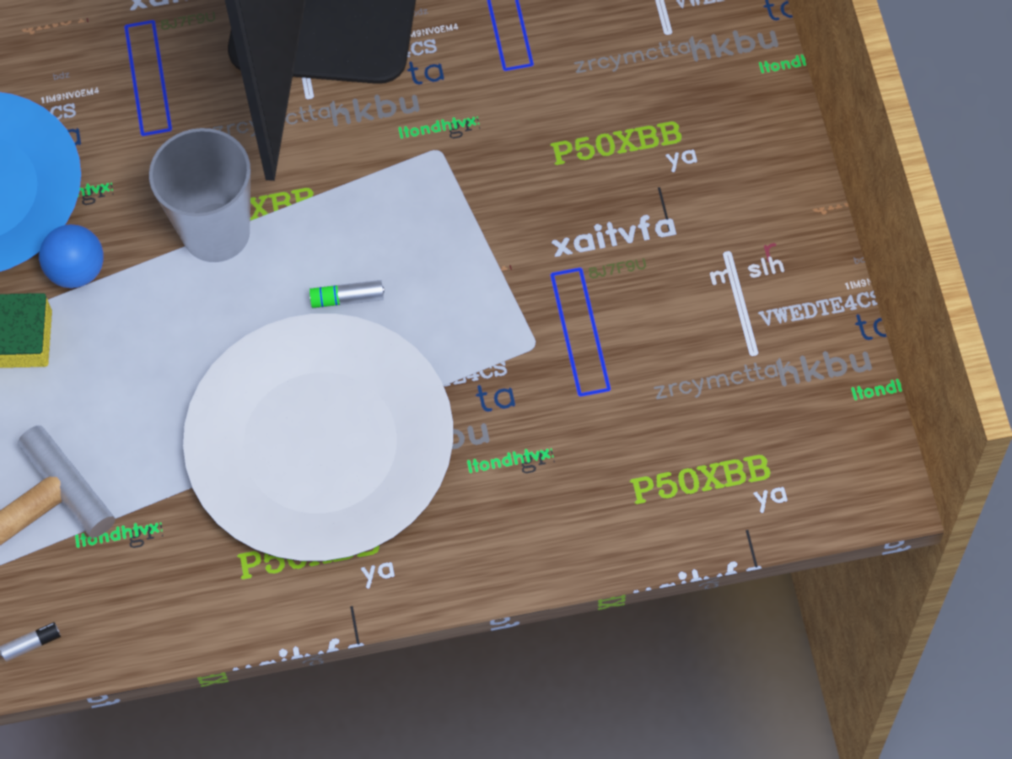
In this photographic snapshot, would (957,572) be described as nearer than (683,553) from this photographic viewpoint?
No

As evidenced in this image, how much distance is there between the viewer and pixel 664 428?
2.108 m

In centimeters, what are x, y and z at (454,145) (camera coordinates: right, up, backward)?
(-4.7, 21.7, -223.5)

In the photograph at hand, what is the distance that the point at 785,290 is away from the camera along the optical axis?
2.163 m

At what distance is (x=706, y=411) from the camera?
2.115 metres

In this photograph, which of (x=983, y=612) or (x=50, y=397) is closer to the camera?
(x=50, y=397)

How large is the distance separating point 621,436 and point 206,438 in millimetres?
362

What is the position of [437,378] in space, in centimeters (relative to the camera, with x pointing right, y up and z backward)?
(-6.0, 0.1, -211.0)

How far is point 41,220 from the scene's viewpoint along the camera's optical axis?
2.198 m

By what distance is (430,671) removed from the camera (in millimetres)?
2853

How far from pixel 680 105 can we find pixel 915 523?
0.459 metres

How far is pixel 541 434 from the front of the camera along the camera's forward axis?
2.109m

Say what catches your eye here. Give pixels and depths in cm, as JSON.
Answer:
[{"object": "cup", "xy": [205, 186], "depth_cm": 218.6}, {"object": "ball", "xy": [71, 255], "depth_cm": 213.3}]

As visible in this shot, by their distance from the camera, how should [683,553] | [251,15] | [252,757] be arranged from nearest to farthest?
[251,15] → [683,553] → [252,757]

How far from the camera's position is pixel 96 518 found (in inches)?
80.93

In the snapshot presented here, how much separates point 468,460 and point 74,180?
456mm

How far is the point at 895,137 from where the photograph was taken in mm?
1977

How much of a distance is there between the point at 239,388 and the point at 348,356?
100mm
